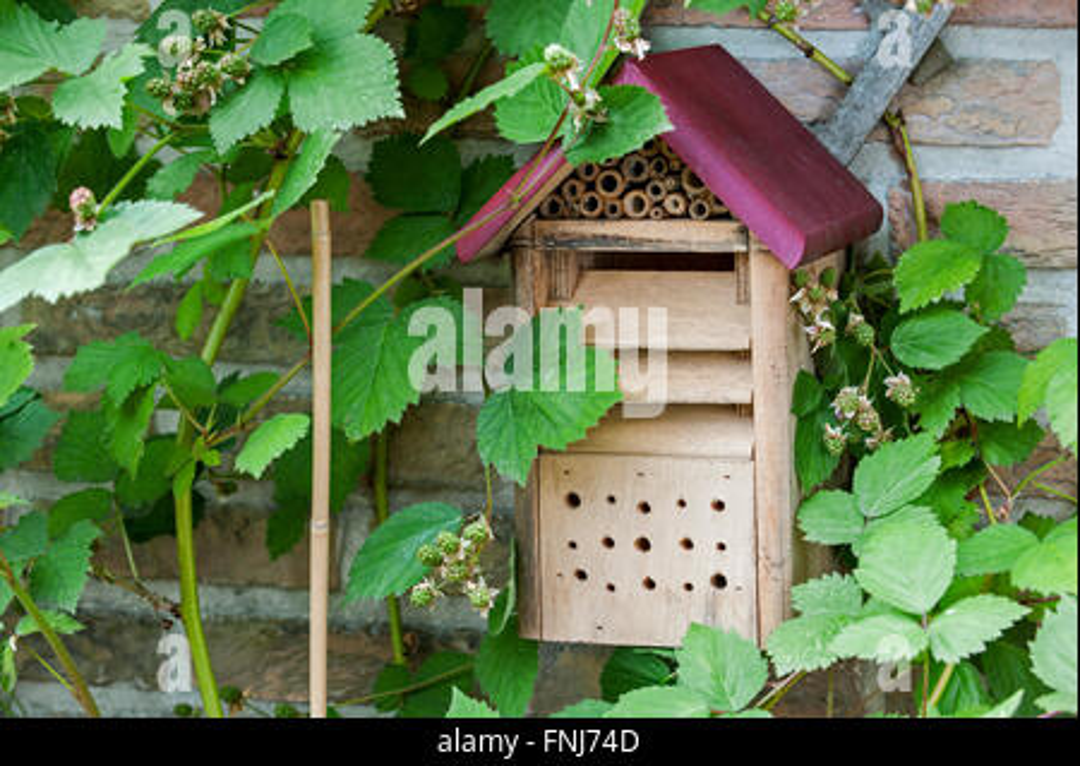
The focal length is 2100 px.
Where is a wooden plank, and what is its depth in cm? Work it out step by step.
Pixel: (644, 236)
Endpoints: (536, 234), (745, 236)
Apparent size = √((745 − 536)² + (236 − 234)²) = 209 px
True size ≈ 10.0 cm
Depth = focal length × true size ÷ apparent size = 2100 × 10.0 ÷ 209 = 100.5 cm
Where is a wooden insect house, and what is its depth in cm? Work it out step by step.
Pixel: (723, 358)
Endpoints: (642, 642), (718, 46)
Apparent size = √((718 − 642)² + (642 − 46)²) = 601 px
True size ≈ 29.1 cm
Depth = focal length × true size ÷ apparent size = 2100 × 29.1 ÷ 601 = 101.7 cm
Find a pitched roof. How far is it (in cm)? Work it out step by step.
Pixel: (723, 162)
Endpoints: (531, 162), (862, 186)
Apparent size = √((862 − 531)² + (186 − 162)²) = 332 px
True size ≈ 15.9 cm
Depth = focal length × true size ÷ apparent size = 2100 × 15.9 ÷ 332 = 100.6 cm
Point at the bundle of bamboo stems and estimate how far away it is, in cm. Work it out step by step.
Pixel: (634, 190)
Endpoints: (541, 205), (706, 188)
Apparent size = √((706 − 541)² + (205 − 188)²) = 166 px
True size ≈ 8.0 cm
Depth = focal length × true size ÷ apparent size = 2100 × 8.0 ÷ 166 = 101.2 cm
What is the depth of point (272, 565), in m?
1.249
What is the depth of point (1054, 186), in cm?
110.2
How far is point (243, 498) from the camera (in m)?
1.249
